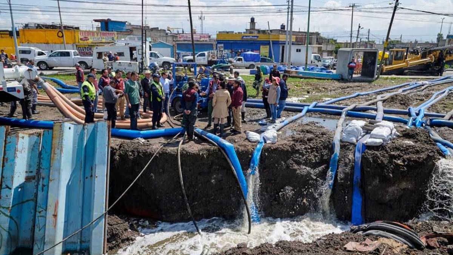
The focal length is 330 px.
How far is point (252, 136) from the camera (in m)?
8.289
